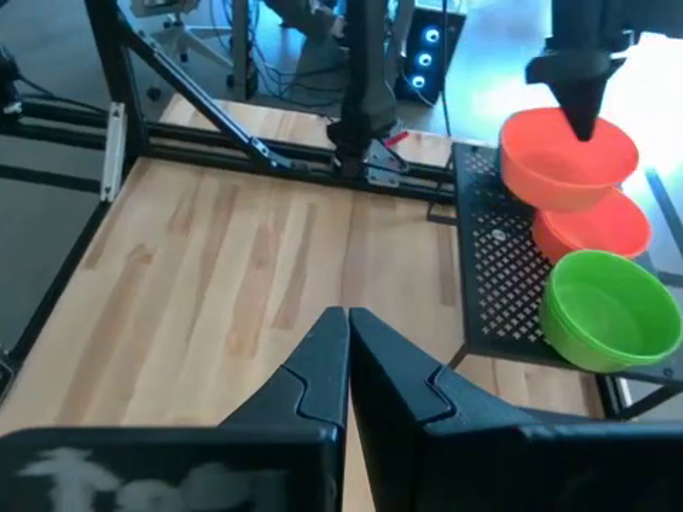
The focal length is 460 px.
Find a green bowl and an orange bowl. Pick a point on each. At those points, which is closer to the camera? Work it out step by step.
Green bowl: at (611, 319), depth ≈ 47.2 cm
Orange bowl: at (538, 147), depth ≈ 59.4 cm
Depths: 47.2 < 59.4
Closer to the camera: green bowl
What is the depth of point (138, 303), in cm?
62.4
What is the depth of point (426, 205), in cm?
78.7
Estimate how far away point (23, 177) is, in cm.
189.0
